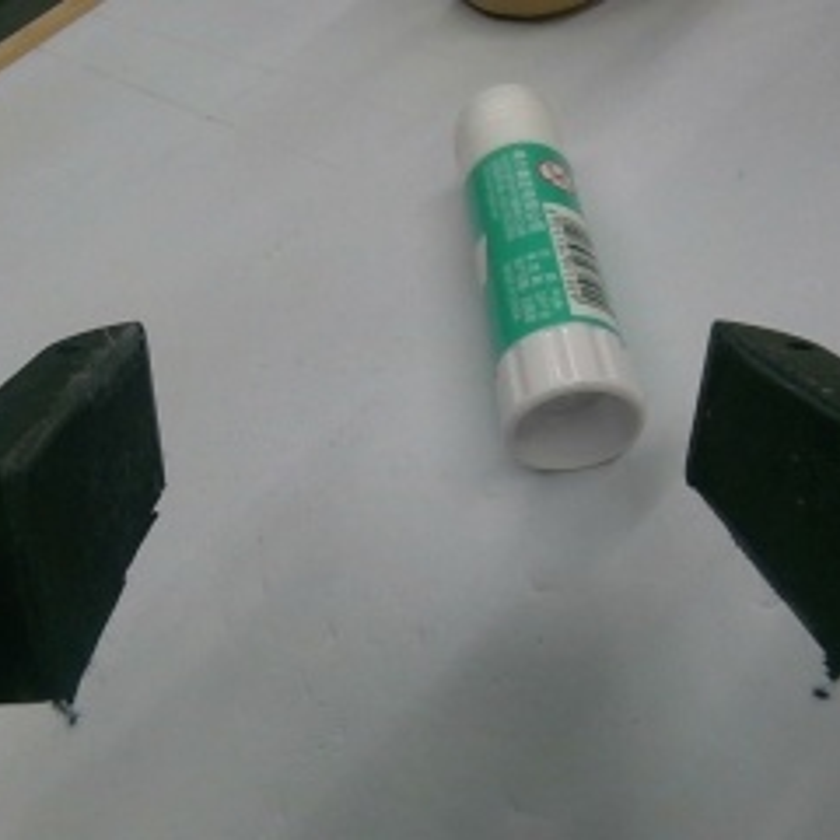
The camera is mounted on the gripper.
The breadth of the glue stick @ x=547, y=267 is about 2.3 centimeters.
